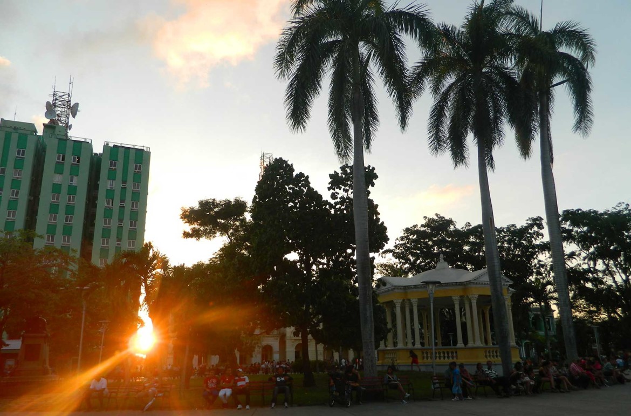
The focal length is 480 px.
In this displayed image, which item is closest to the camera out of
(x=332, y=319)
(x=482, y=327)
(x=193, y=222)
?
(x=332, y=319)

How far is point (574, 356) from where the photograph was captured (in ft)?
72.3

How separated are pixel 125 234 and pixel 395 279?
1731 inches

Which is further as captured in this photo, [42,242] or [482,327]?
[42,242]

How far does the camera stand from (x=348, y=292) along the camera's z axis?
2328 cm

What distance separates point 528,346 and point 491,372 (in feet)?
184

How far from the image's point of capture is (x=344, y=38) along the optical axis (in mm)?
20422

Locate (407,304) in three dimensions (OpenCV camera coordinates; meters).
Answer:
(6.17, 6.44, 32.31)

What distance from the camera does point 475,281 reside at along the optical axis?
99.2 feet

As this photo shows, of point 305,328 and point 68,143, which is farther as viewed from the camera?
point 68,143

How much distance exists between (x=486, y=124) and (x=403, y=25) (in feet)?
20.7

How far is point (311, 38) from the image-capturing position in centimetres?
1973

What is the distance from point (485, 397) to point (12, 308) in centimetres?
2578

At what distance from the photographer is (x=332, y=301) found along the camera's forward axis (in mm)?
22688

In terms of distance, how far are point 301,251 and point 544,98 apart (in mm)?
15162

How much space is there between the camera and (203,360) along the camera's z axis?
74.9 meters

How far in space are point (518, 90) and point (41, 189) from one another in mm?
58670

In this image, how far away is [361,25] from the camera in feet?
64.1

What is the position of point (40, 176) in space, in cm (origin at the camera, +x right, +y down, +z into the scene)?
(-3619, -419, 6384)

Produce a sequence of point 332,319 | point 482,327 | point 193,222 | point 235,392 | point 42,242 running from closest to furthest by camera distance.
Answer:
1. point 235,392
2. point 332,319
3. point 482,327
4. point 193,222
5. point 42,242

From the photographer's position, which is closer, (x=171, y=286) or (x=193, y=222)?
(x=171, y=286)

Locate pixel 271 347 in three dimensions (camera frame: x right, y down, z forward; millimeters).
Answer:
(-6687, 21170, 73750)

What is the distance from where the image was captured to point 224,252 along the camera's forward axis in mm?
29359
